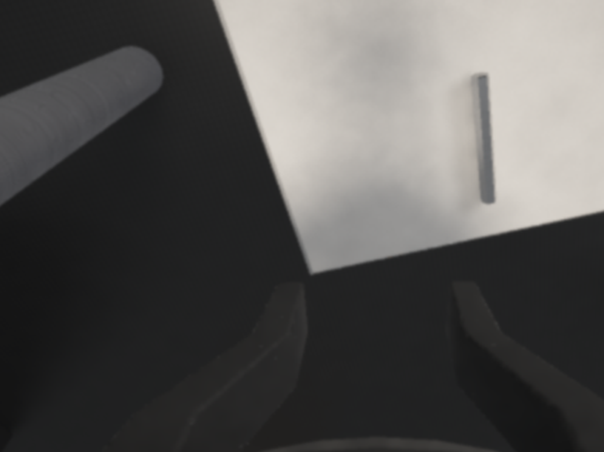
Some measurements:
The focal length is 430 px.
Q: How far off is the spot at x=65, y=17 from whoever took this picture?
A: Estimated at 32 inches.
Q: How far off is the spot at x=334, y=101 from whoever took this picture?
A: Estimated at 6 inches.
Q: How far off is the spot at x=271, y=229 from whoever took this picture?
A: Estimated at 40 inches.
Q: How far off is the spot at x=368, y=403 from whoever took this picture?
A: Estimated at 53 inches.
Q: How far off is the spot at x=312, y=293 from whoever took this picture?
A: Estimated at 44 inches.
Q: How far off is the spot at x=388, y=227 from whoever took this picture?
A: Estimated at 8 inches.
